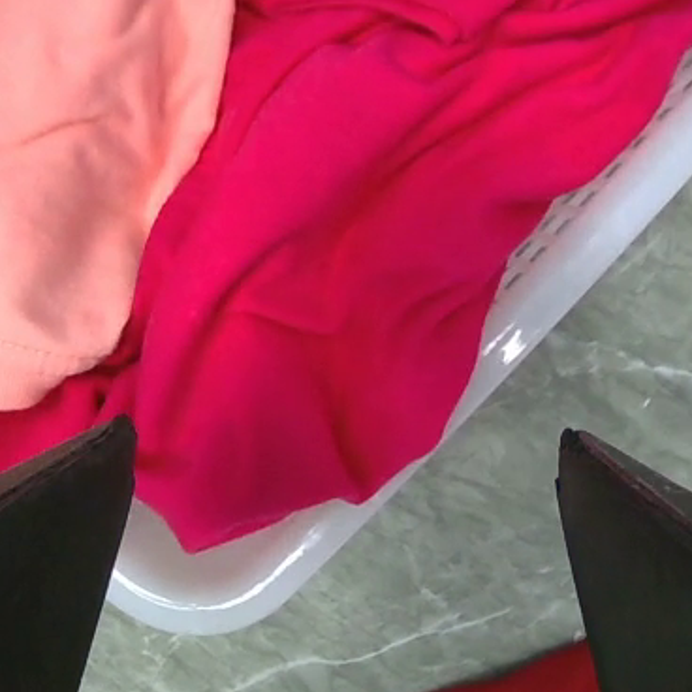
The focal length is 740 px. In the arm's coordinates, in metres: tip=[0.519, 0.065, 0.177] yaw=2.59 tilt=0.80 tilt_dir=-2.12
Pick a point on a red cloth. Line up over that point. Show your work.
Red cloth: at (444, 59)
Where the gripper would land: (352, 405)
Gap right in the image ≈ 0.024 m
Gap up in the image ≈ 0.093 m
Image right, in the arm's axes = (cos(yaw), sin(yaw)) = (cos(2.59), sin(2.59)) = (-0.852, 0.524)
Image up, in the arm's axes = (-sin(yaw), cos(yaw)) = (-0.524, -0.852)
Move = gap right × image right + gap up × image up = 0.024 × (-0.852, 0.524) + 0.093 × (-0.524, -0.852) = (-0.069, -0.067) m
Goal = tip + move = (0.519, 0.065) + (-0.069, -0.067) = (0.450, -0.002) m
Distance to move = √((-0.069)² + (-0.067)²) = 0.096 m
Lined up already (within 0.02 m)? 0.096 ≥ 0.02, so no
